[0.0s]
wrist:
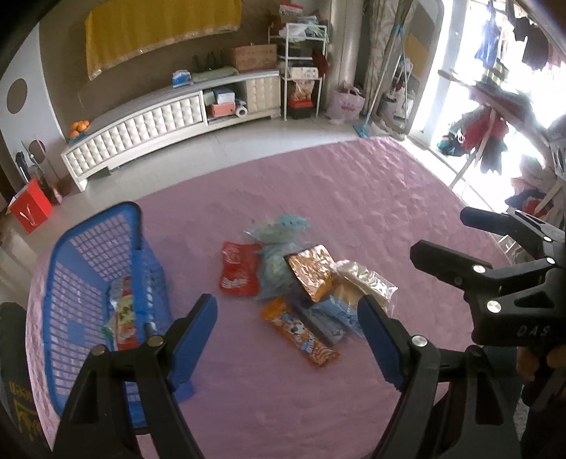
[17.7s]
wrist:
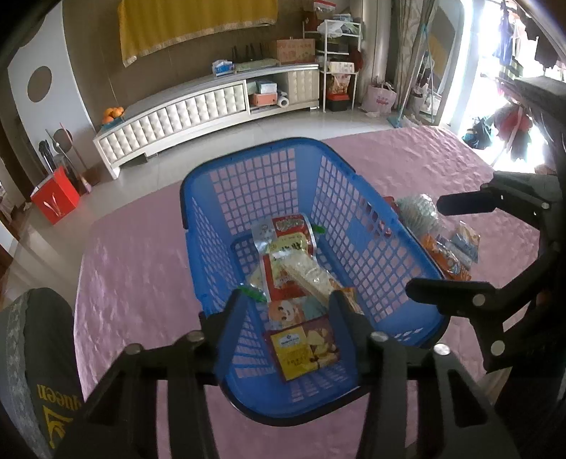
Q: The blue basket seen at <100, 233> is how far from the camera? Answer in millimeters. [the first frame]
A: That's 227mm.
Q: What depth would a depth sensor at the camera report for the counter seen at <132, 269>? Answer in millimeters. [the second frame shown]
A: 292mm or so.
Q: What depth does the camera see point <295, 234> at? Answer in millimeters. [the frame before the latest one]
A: 292mm from the camera.
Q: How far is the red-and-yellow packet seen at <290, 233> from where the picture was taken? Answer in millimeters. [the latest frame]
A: Approximately 295mm.
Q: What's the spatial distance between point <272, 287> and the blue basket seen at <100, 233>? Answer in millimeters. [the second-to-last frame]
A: Roughly 254mm in a straight line.
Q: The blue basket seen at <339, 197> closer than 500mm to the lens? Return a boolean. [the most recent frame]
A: true
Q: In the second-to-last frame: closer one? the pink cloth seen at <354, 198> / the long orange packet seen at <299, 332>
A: The nearer one is the long orange packet.
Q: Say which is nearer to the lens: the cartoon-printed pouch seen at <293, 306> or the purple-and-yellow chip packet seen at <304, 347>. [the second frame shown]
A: The purple-and-yellow chip packet is closer.
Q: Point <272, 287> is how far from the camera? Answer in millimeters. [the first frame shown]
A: Approximately 271mm.
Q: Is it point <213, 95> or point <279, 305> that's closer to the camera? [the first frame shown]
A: point <279, 305>
